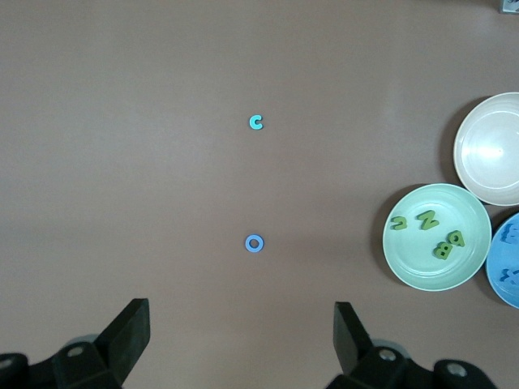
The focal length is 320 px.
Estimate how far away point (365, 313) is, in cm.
60.0
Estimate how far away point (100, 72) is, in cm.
54.7
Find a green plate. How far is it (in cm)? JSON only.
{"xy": [436, 238], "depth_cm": 58.0}
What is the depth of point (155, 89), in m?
0.55
